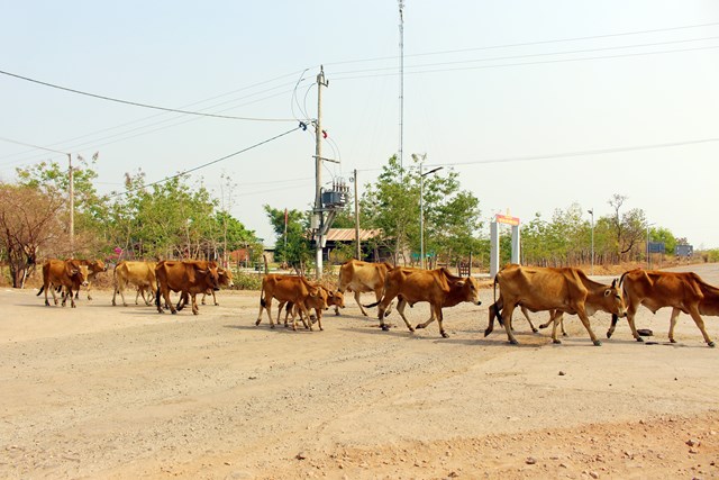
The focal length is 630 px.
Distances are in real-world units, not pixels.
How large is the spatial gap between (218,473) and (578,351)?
358 inches

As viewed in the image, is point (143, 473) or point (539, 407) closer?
point (143, 473)

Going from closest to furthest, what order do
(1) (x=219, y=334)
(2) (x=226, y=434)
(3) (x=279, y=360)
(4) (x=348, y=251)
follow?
(2) (x=226, y=434)
(3) (x=279, y=360)
(1) (x=219, y=334)
(4) (x=348, y=251)

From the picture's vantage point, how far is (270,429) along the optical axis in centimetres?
715

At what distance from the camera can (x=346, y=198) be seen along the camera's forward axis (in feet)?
118

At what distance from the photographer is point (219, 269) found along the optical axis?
22.1 meters

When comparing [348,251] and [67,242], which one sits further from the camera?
[348,251]

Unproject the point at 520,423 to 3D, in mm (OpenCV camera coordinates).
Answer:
(1900, 2158, 7379)

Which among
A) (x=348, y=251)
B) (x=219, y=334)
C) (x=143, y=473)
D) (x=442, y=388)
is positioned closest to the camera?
(x=143, y=473)

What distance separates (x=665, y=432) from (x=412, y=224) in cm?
3693

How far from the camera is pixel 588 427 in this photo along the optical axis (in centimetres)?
723

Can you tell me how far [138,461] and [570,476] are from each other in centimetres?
413

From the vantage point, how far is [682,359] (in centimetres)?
1188

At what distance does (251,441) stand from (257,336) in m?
7.99

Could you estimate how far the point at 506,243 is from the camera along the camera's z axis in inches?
2281

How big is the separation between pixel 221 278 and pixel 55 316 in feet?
16.9

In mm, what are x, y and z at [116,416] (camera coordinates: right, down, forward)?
(-3002, 2177, 7727)

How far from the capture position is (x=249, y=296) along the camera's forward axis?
28.0 metres

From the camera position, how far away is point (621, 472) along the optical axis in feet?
19.5

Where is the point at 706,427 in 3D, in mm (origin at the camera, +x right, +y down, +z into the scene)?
(4051, 2193, 7316)

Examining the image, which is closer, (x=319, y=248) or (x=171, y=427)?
(x=171, y=427)

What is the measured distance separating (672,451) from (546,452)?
136 centimetres

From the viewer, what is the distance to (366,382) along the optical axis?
9.70 metres
